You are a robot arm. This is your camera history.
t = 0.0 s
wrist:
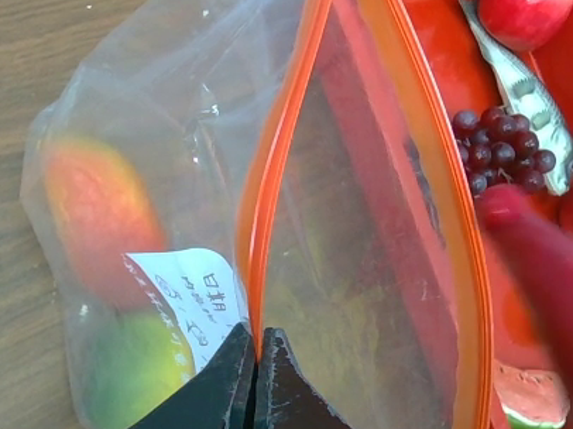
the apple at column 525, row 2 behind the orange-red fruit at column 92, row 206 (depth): 24.6 centimetres
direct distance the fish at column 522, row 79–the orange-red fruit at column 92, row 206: 41.7 centimetres
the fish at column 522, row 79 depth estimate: 50.6 centimetres
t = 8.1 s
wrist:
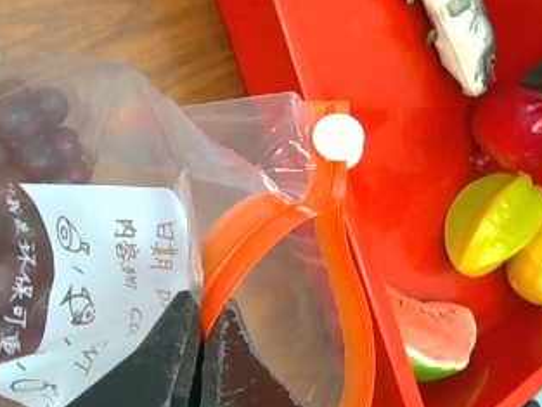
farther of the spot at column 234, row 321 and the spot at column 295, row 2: the spot at column 295, row 2
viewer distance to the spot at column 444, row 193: 54.0 centimetres
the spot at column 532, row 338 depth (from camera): 51.4 centimetres
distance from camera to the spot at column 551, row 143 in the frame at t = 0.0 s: 49.3 centimetres
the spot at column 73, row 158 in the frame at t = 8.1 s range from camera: 34.9 centimetres
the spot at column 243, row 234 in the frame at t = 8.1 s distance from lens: 13.7 centimetres
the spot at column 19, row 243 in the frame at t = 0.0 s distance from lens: 34.5 centimetres
